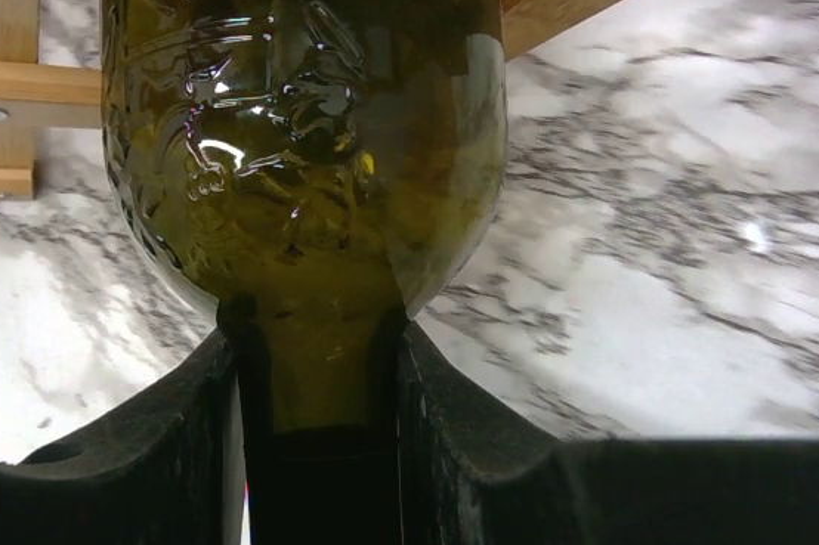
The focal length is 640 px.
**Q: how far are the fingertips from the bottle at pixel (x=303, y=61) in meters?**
0.070 m

